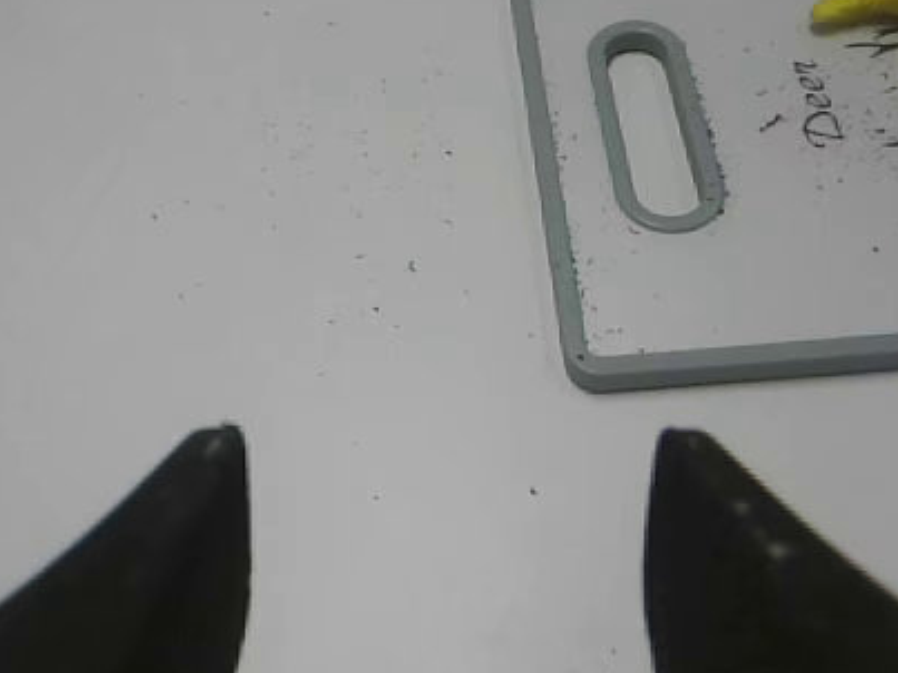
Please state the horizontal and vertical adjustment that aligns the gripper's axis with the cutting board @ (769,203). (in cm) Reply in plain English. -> Go 12.1 centimetres to the right and 6.2 centimetres down.
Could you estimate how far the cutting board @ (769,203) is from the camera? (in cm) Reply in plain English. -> That's 40.1 centimetres.
